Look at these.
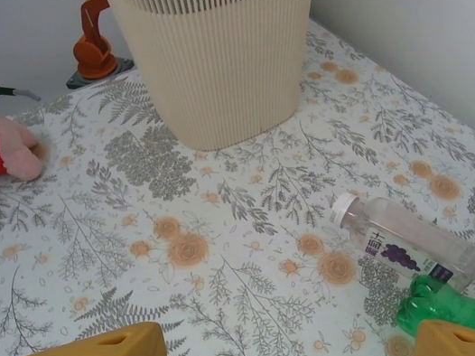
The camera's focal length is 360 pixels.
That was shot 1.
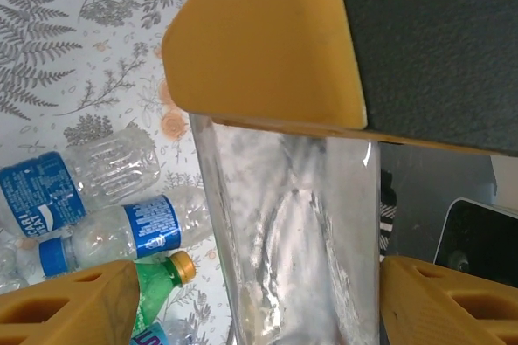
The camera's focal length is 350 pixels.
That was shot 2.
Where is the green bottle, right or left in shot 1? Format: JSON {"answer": "right"}
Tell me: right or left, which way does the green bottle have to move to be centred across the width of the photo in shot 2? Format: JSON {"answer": "right"}
